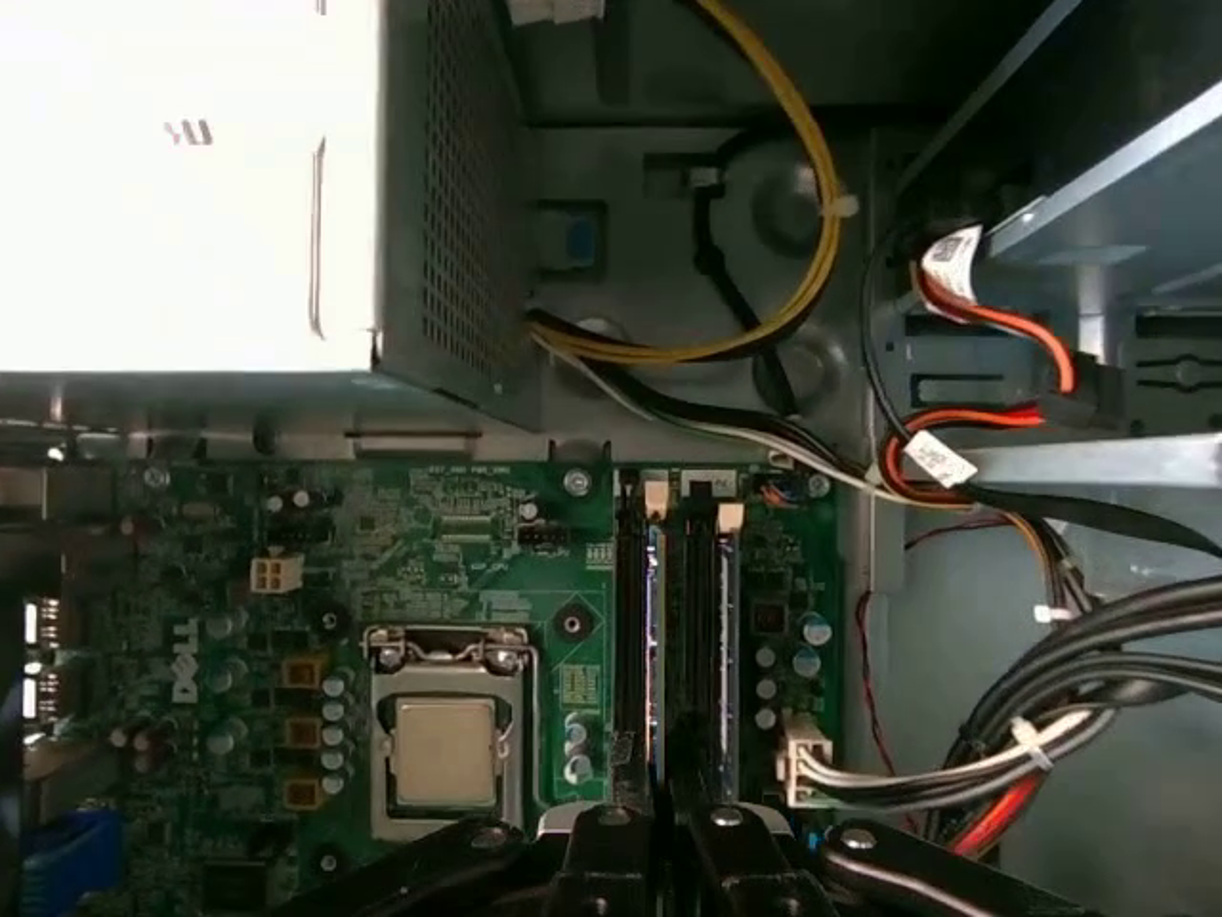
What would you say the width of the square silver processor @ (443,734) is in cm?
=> 3.1 centimetres
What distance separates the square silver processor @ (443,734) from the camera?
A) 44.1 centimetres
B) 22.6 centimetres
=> B
